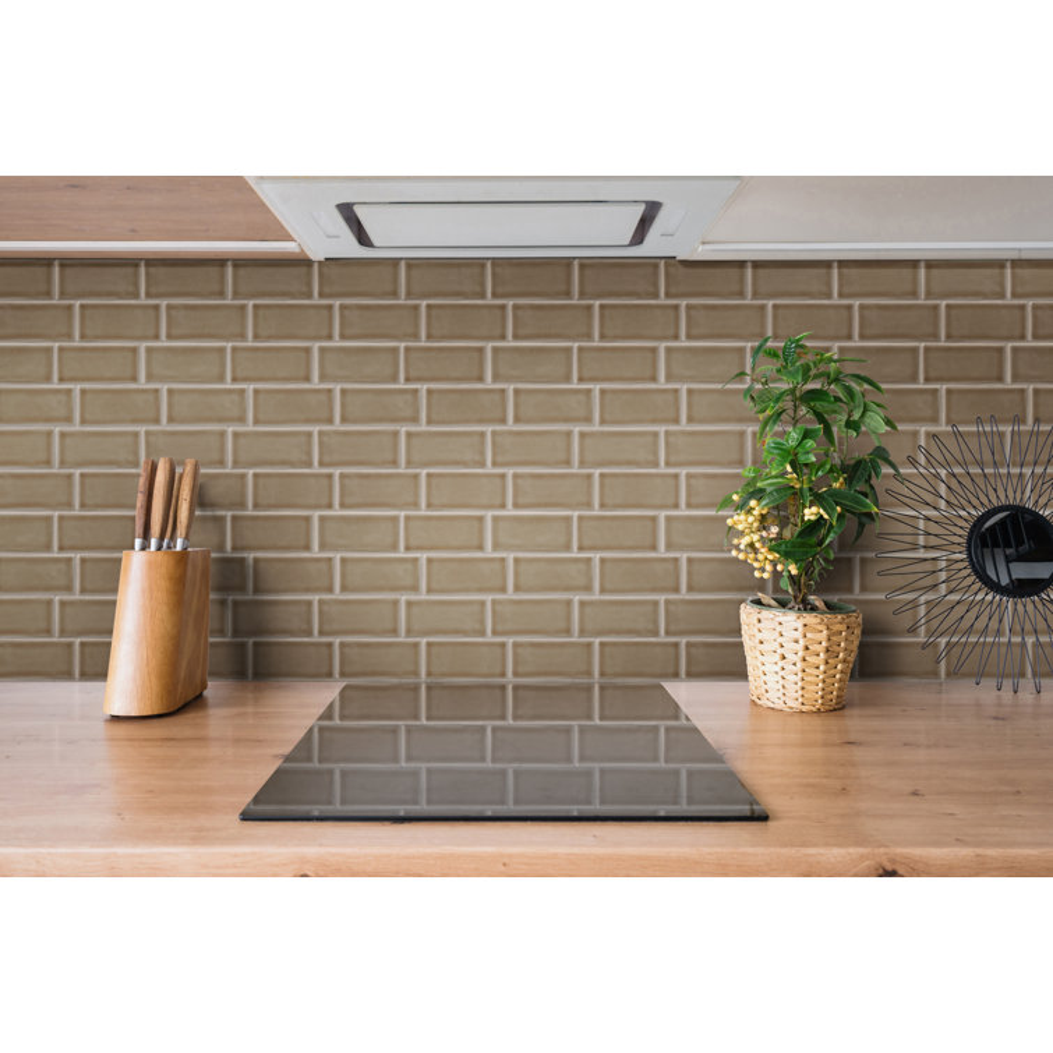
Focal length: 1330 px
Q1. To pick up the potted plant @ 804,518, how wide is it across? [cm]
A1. 22.1 cm

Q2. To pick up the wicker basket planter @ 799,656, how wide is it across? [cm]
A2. 15.0 cm

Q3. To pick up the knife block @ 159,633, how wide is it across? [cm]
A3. 12.7 cm

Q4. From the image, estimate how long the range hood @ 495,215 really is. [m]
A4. 0.578 m

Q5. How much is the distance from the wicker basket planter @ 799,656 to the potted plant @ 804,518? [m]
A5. 0.192 m

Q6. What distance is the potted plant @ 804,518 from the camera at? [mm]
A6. 1851 mm

